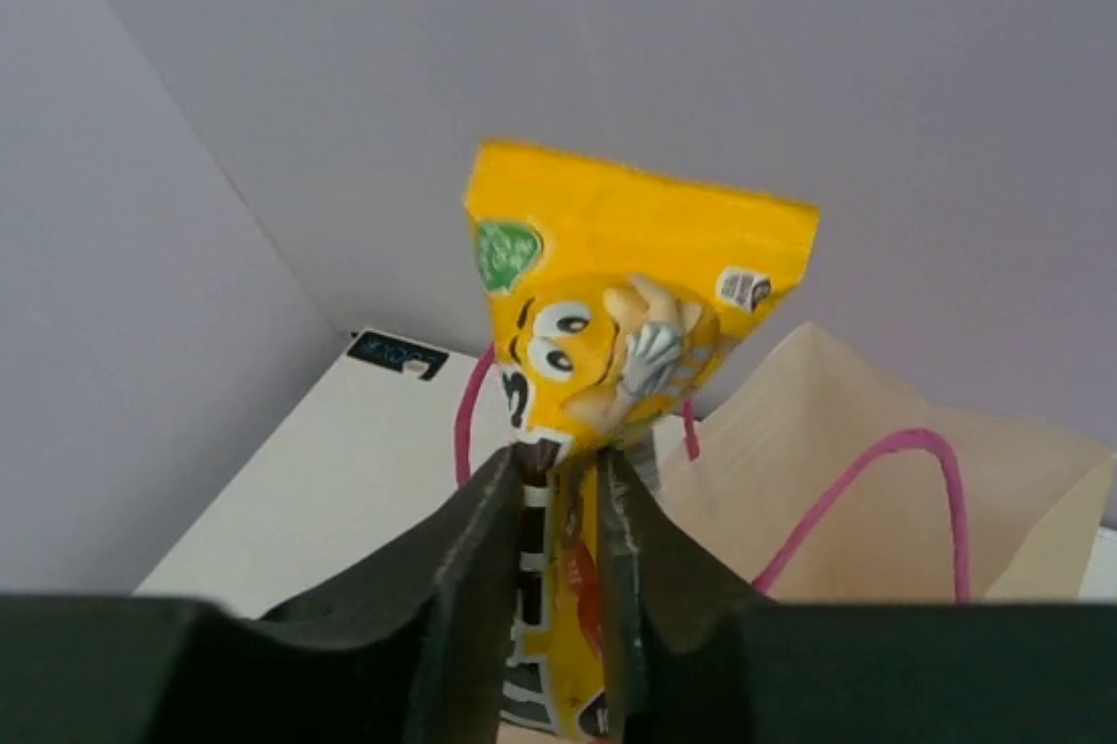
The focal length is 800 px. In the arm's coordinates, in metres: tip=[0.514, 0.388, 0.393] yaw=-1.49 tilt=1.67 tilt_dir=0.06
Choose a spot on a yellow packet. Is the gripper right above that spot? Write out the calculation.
Yellow packet: pixel (625, 276)
Spot straight below the gripper: (558, 469)
Error right in the image ≈ 0.021 m
Error up in the image ≈ 0.011 m
Image right, in the arm's axes = (cos(yaw), sin(yaw)) = (cos(-1.49), sin(-1.49)) = (0.081, -0.997)
Image up, in the arm's axes = (-sin(yaw), cos(yaw)) = (0.997, 0.081)
Move = error right * image right + error up * image up = 0.021 * (0.081, -0.997) + 0.011 * (0.997, 0.081) = (0.013, -0.020) m
Target = tip + move = (0.514, 0.388) + (0.013, -0.020) = (0.527, 0.368) m
Distance to move = sqrt(0.013^2 + (-0.020)^2) = 0.024 m
Lined up (within 0.02 m)? 0.024 >= 0.02, so no
